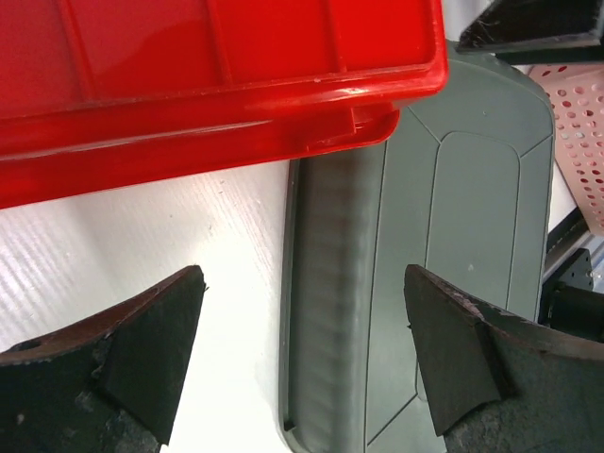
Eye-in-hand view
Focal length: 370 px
Splitting the photo down the middle, which half would be safe to throw away if the part of the red crate at [125, 92] is needed, left or right?
[1] right
[2] left

1

To push the red crate at [125, 92] aside, should the gripper travel along the right or left part of the frame?
[1] right
[2] left

2

